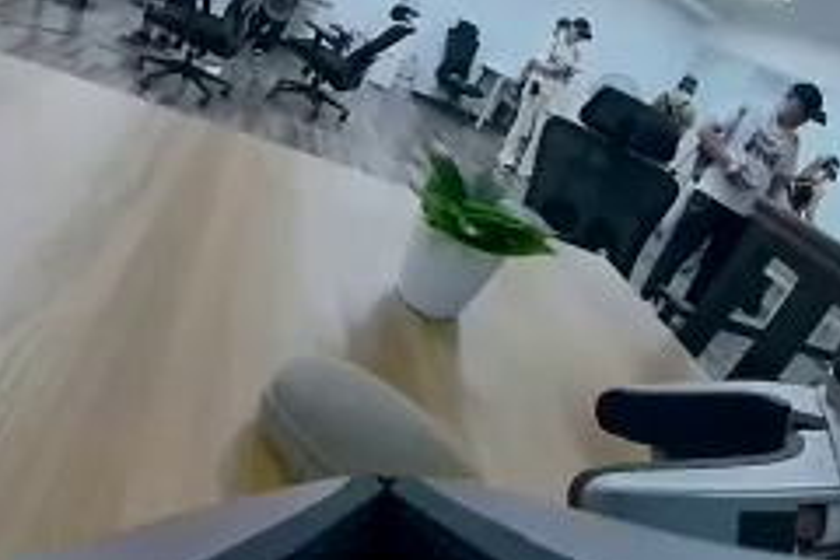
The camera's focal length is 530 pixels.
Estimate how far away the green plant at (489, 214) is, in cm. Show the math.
Actual size ≈ 13.6 cm
Edges: (424, 182), (550, 245)
Apparent size = √((550 - 424)² + (245 - 182)²) = 141 px
Distance = focal length · actual size / apparent size = 530 · 13.6 / 141 = 51.1 cm
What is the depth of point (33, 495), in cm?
21.9
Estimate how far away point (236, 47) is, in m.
3.011
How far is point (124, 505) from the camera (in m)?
0.240
